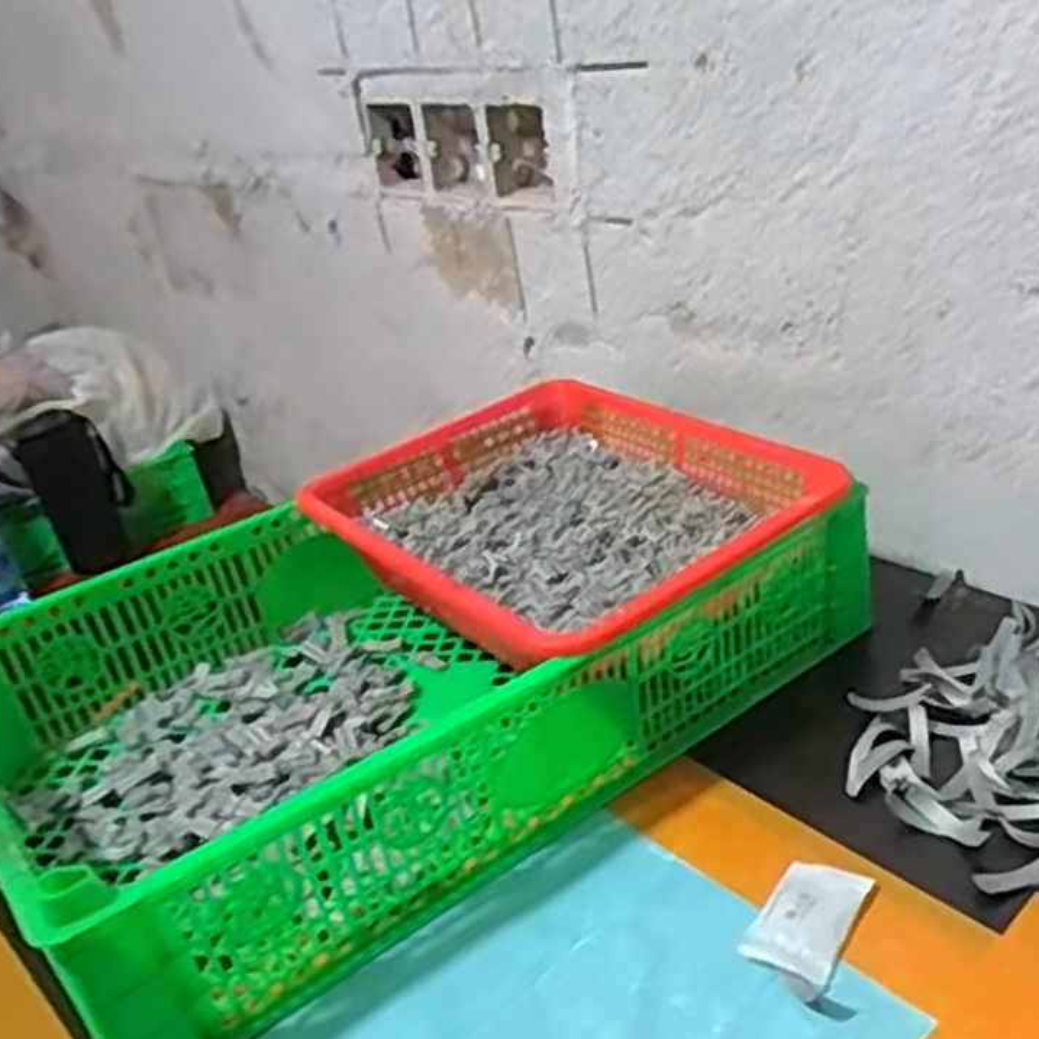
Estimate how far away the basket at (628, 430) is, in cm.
68.5
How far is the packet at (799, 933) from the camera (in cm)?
48.6
